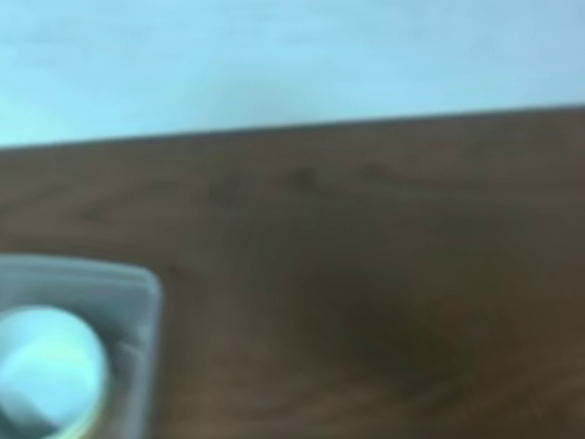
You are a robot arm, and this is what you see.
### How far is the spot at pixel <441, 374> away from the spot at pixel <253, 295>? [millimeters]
About 179 mm.

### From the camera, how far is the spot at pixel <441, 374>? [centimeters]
Its depth is about 56.0 cm.

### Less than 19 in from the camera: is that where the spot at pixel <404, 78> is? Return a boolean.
False

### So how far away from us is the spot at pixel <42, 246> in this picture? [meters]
0.627 m.

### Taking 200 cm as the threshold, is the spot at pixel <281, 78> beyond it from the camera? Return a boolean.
False

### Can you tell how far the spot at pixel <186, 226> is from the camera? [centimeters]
I'd estimate 64.8 cm.

